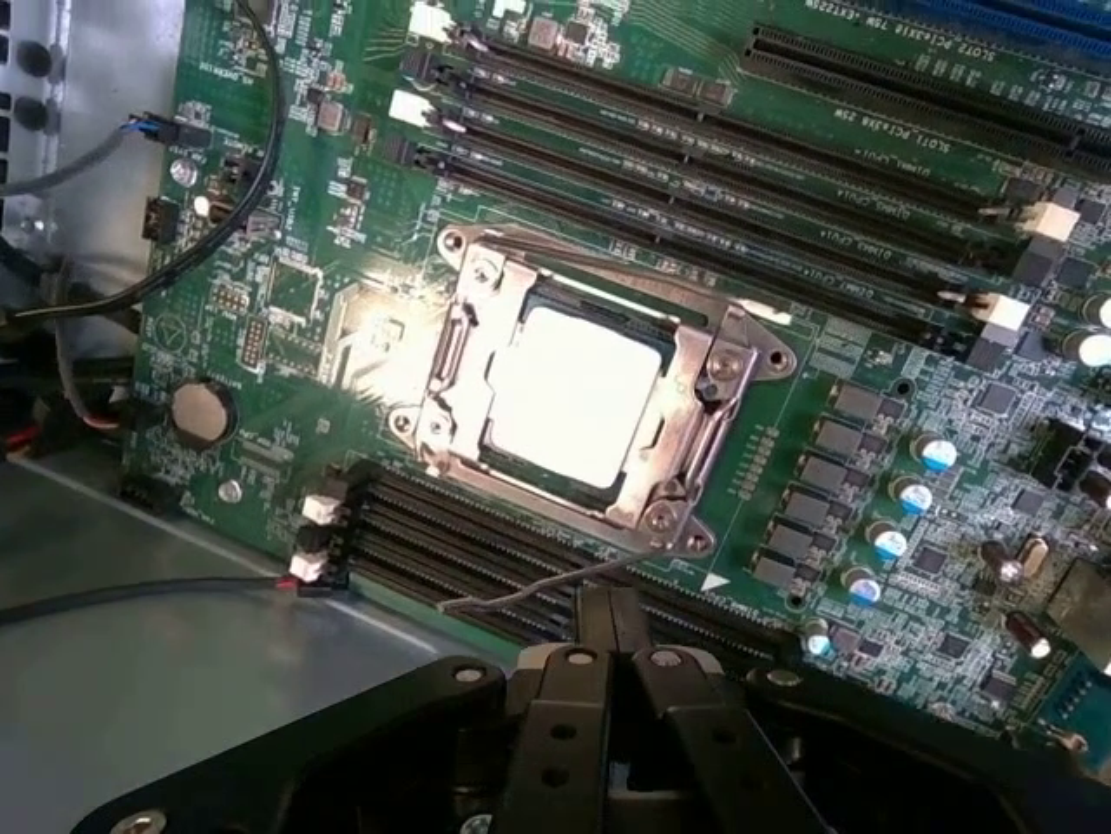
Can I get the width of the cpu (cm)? It measures about 4.3 cm.
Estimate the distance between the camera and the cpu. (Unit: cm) The camera is 18.6 cm from the cpu.
